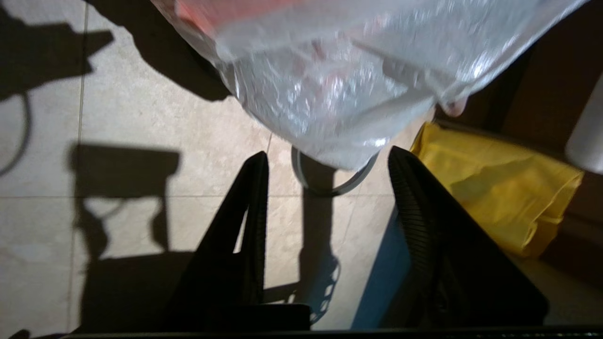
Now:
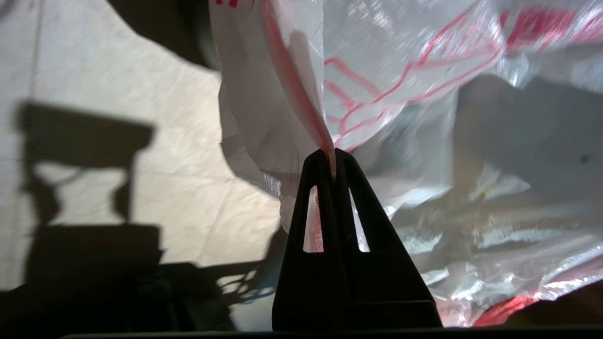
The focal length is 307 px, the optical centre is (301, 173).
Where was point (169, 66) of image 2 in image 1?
[185, 95]
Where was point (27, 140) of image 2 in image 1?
[77, 178]
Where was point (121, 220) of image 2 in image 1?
[161, 248]
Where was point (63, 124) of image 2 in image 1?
[104, 159]
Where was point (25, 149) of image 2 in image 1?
[75, 186]
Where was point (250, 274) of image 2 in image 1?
[290, 299]
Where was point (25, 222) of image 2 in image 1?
[79, 259]
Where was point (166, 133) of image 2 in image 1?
[190, 157]
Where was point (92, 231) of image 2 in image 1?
[136, 263]
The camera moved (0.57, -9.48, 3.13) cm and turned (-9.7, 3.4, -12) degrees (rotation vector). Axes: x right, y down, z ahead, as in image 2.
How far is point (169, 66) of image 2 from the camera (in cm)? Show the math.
Match in image 1: (185, 95)
Lens distortion: small
Without the rotation = (185, 95) rotated by (9.7, -3.4, 12) degrees = (181, 7)
Parallax in y = 7 - 66 = -59 px
Pixels from centre = 7 - 173 = -166 px
Depth = (focal length * move down - pixels from centre * move ahead) / parallax = (307 * (-9.48) - (-166) * 3.13) / (-59) = (-2910.36 - (-519.58)) / (-59) = -2390.78 / (-59) = 40.5 cm
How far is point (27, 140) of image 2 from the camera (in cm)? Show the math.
Match in image 1: (77, 178)
Lens distortion: small
Without the rotation = (77, 178) rotated by (9.7, -3.4, 12) degrees = (51, 72)
Parallax in y = 72 - 140 = -68 px
Pixels from centre = 72 - 173 = -101 px
Depth = (focal length * move down - pixels from centre * move ahead) / parallax = (307 * (-9.48) - (-101) * 3.13) / (-68) = (-2910.36 - (-316.13)) / (-68) = -2594.23 / (-68) = 38.2 cm
